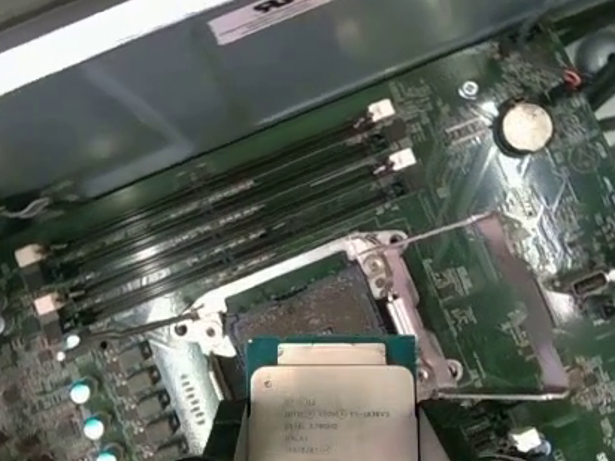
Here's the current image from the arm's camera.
Query: Range to the point at (369, 452) in m? Round it. Return JSON.
Result: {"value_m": 0.15}
Query: Range to the point at (287, 121) in m? Round it. Return JSON.
Result: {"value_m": 0.24}
Query: Range to the point at (445, 32) in m? Round it. Return JSON.
Result: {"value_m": 0.22}
Query: Range to the point at (514, 135) in m? Round it. Return JSON.
Result: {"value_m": 0.24}
